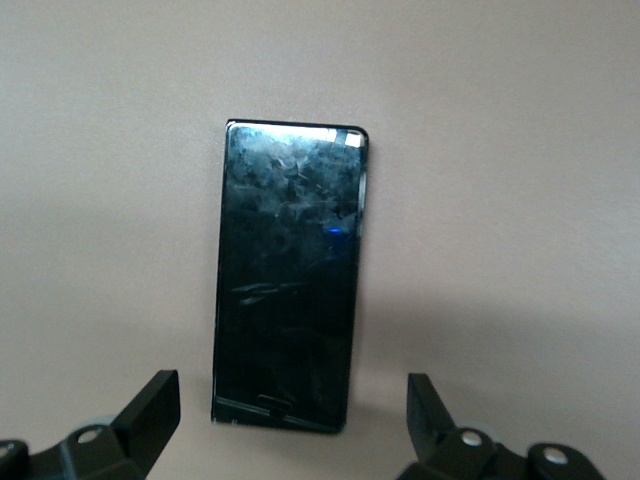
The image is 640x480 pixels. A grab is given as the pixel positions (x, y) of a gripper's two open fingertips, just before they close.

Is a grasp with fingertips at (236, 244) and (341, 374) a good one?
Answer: No

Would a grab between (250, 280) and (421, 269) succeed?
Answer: No

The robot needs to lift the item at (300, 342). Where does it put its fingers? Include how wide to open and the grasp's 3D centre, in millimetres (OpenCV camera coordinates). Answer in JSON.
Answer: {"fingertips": [[206, 269], [376, 282]], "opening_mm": 90, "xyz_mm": [-17, 18, 203]}

